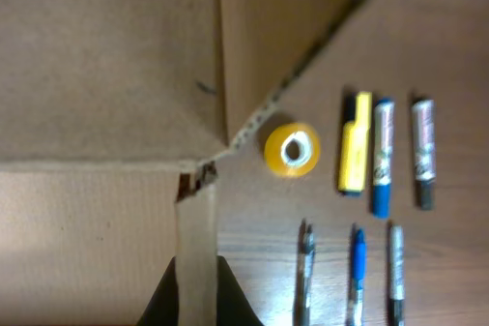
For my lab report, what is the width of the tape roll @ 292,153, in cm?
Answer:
5.8 cm.
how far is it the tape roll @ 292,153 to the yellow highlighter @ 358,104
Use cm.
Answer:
9.5 cm.
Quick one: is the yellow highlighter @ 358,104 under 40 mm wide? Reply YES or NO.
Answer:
YES.
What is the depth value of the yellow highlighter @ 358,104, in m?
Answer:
0.348 m.
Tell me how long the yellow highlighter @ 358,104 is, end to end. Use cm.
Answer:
11.5 cm.
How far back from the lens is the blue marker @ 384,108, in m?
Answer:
0.361 m.
